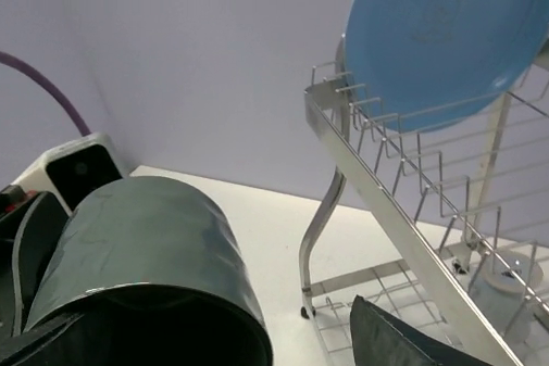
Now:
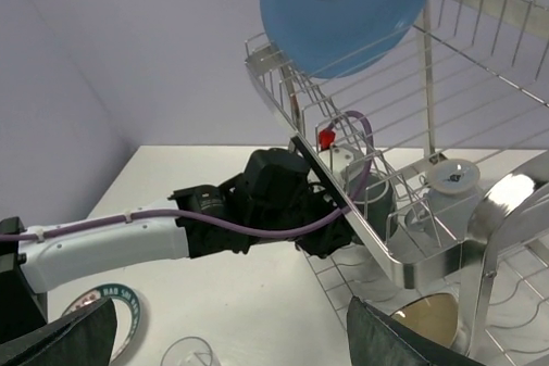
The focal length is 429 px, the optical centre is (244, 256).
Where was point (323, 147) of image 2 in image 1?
hidden
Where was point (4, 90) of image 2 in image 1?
[4, 73]
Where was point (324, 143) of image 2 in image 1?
hidden
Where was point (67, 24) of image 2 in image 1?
[92, 20]
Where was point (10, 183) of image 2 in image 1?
out of view
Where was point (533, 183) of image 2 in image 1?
out of view
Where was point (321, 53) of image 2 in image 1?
[399, 100]
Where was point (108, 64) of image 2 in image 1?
[126, 71]
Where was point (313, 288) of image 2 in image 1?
out of view
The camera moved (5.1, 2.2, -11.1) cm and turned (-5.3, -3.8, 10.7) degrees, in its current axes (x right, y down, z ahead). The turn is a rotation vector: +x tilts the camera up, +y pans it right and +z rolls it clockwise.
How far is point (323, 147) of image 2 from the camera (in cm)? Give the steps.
In image 1: hidden, so can't triangulate
Depth ≈ 55.2 cm
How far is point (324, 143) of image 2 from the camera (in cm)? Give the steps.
In image 1: hidden, so can't triangulate
Depth ≈ 55.0 cm
